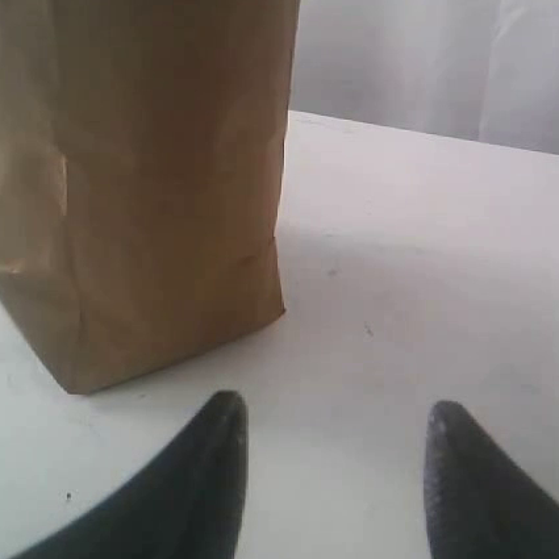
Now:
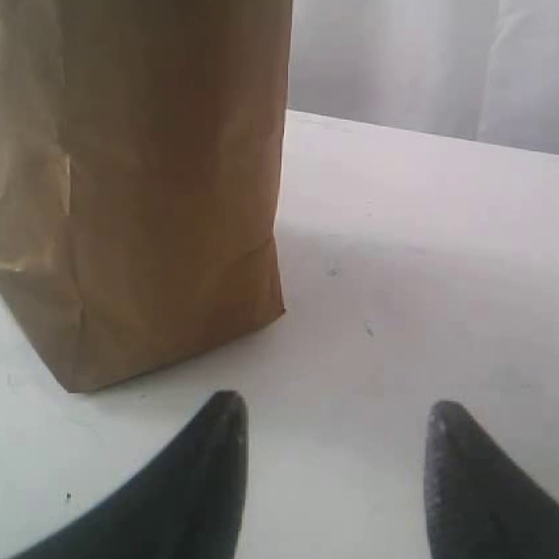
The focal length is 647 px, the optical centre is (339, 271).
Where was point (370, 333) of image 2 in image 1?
[369, 333]
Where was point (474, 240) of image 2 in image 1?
[474, 239]
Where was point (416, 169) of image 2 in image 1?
[416, 168]
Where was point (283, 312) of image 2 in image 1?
[283, 312]
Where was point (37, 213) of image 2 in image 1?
[35, 215]
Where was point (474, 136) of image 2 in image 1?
[474, 135]
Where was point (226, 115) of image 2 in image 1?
[224, 116]
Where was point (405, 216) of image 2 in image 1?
[405, 216]
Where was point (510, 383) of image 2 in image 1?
[510, 383]
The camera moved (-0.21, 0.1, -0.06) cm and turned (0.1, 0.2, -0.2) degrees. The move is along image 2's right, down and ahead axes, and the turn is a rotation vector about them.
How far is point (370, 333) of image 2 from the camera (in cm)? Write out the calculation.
Match in image 1: (369, 333)
Lens distortion: small
Corrected for the turn = (369, 333) rotated by (-0.1, -0.2, 0.2) degrees = (367, 334)
Shift in x = 367 - 370 = -3 px, too small to triangulate
Depth ≈ 41.7 cm
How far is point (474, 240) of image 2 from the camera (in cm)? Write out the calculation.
Match in image 1: (474, 239)
Lens distortion: small
Corrected for the turn = (474, 239) rotated by (-0.1, -0.2, 0.2) degrees = (472, 241)
Shift in x = 472 - 474 = -2 px, too small to triangulate
Depth ≈ 52.4 cm
